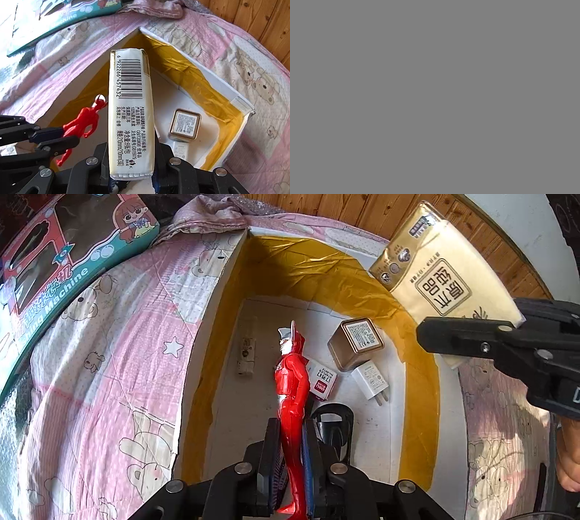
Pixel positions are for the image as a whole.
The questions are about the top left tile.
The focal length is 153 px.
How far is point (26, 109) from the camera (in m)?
0.374
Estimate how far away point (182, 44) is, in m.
0.361
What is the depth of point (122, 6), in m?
0.399
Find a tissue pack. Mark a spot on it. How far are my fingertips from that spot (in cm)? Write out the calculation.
Where the fingertips would meet: pixel (132, 134), depth ~ 12.9 cm
Tissue pack: pixel (131, 116), depth ~ 7.7 cm
Forward = object depth - fingertip depth = 7.7 - 12.9 = -5.2 cm
Right of the fingertips ~ -0.1 cm
Down from the fingertips ~ -2.4 cm
Straight-line distance = sqrt(forward**2 + right**2 + down**2) = sqrt((-5.2)**2 + (-0.1)**2 + (-2.4)**2) = 5.7 cm
